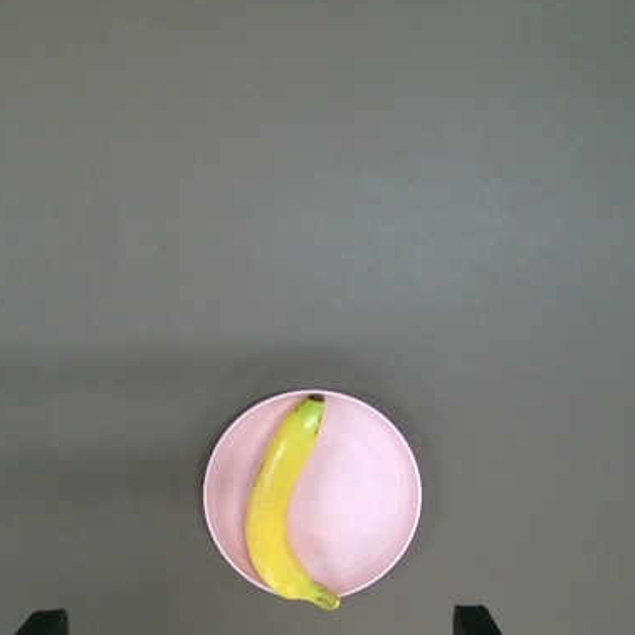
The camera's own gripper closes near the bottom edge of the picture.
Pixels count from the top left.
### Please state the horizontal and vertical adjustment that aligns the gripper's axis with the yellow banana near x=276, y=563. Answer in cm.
1 left; 15 down

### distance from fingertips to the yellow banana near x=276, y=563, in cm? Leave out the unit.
42

